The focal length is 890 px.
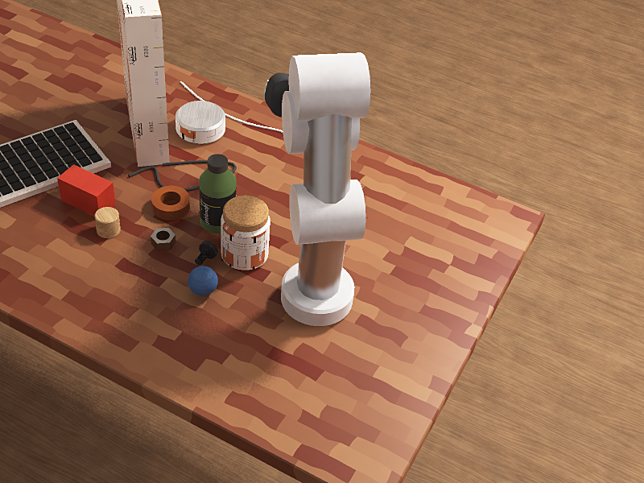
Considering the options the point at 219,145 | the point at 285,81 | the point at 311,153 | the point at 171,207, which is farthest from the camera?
the point at 219,145

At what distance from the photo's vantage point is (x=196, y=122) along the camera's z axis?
4.975ft

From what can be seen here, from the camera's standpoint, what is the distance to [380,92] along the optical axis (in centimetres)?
278.3

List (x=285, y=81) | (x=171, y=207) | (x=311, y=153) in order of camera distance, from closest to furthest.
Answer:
1. (x=311, y=153)
2. (x=285, y=81)
3. (x=171, y=207)

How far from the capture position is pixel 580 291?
2.251m

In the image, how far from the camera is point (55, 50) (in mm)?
1692

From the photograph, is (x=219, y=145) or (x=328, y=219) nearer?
(x=328, y=219)

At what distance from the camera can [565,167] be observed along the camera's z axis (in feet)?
8.510

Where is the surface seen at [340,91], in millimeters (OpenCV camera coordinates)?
(23, -180, 1069)

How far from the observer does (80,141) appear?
1.487m

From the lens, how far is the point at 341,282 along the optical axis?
1286mm

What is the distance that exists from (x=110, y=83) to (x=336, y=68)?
0.697 meters

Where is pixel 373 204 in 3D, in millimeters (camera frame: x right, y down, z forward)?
(85, -60, 1459)

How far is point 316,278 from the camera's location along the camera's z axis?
1227 millimetres

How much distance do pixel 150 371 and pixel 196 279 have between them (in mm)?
148

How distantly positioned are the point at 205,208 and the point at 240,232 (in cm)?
10.4

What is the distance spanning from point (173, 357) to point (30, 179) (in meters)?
0.415

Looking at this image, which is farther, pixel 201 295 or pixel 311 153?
pixel 201 295

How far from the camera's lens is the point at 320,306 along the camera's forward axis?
1252mm

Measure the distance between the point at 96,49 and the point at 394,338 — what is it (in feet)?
2.804

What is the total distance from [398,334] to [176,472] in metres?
0.750

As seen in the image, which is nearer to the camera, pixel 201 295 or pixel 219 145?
pixel 201 295

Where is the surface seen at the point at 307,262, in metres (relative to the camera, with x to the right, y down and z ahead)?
(-0.020, 0.029, 1.216)
